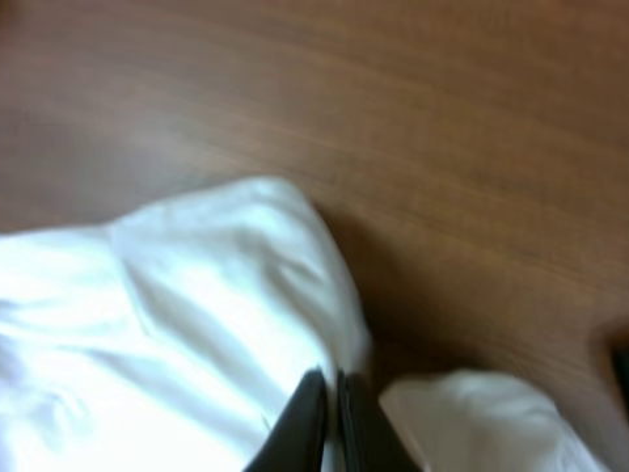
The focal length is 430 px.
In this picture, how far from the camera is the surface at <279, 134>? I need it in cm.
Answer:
23.2 centimetres
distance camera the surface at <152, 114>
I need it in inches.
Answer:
9.9 inches
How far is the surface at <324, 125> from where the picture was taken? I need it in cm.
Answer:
22.7 centimetres
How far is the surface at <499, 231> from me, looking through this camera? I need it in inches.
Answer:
7.9 inches
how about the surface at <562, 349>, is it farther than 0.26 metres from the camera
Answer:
No
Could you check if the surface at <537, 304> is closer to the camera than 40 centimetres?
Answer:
Yes
